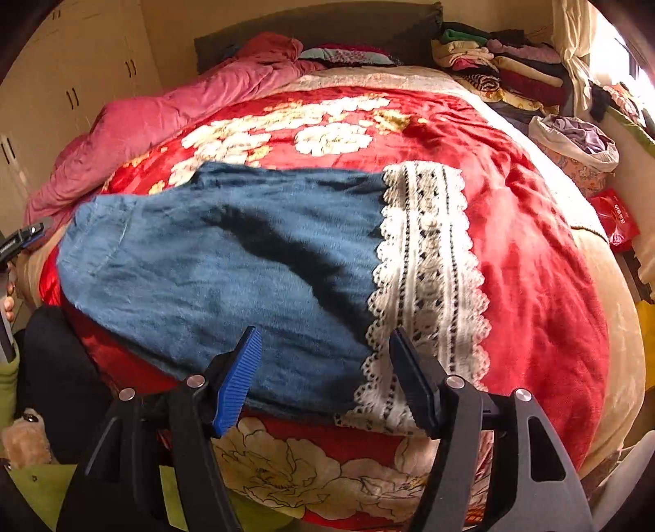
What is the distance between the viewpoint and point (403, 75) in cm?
84.0

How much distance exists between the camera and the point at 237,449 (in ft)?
0.431

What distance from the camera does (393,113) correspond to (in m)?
0.368

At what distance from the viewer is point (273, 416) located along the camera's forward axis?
0.418ft

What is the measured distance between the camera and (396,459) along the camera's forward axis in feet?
0.343

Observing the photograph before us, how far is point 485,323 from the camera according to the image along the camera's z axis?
0.119 meters

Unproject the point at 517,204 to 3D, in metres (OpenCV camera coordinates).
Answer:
(0.196, -0.066, 0.194)

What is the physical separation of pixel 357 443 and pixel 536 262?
19.3cm

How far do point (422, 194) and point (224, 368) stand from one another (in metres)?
0.177

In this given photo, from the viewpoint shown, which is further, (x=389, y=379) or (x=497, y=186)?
(x=497, y=186)

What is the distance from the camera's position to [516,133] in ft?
1.226

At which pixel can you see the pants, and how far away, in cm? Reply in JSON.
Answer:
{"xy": [213, 266], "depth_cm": 18.1}

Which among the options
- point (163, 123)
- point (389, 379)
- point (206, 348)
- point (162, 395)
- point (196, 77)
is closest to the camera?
point (162, 395)

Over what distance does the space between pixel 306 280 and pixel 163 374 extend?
127 mm

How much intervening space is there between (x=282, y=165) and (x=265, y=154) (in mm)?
48

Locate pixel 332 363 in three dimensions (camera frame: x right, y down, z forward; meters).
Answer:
(0.004, 0.052, 0.132)

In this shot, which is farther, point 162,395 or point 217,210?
point 217,210

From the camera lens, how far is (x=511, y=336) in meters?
0.127
